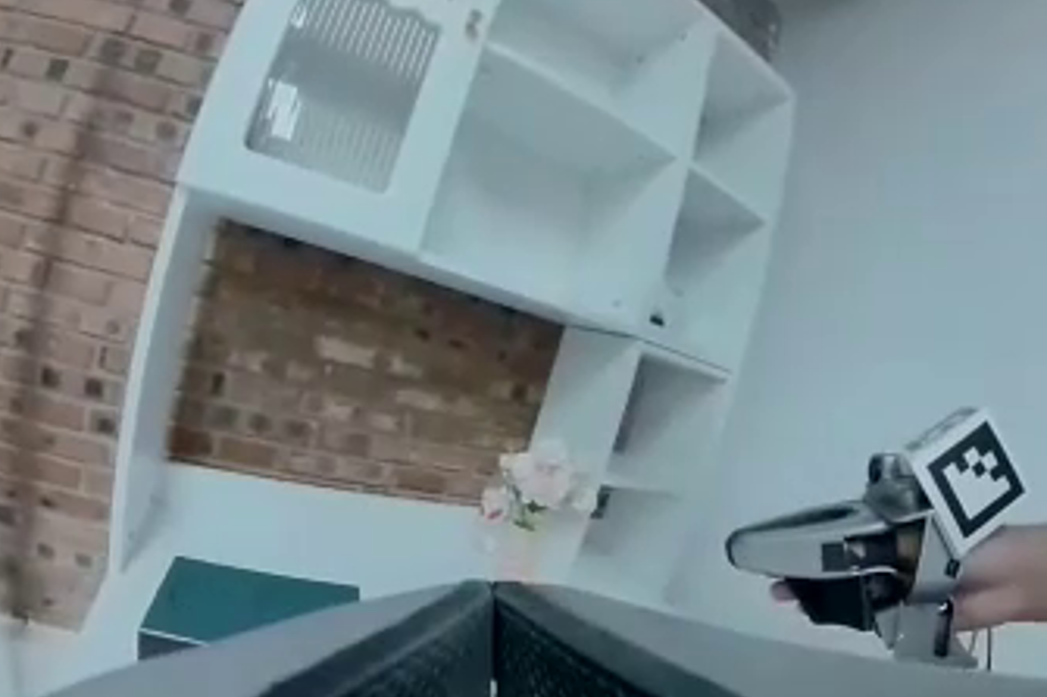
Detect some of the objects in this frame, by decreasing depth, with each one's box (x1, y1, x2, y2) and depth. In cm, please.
white vase: [491, 516, 572, 584], 80.7 cm
white flower bouquet: [481, 441, 597, 531], 72.4 cm

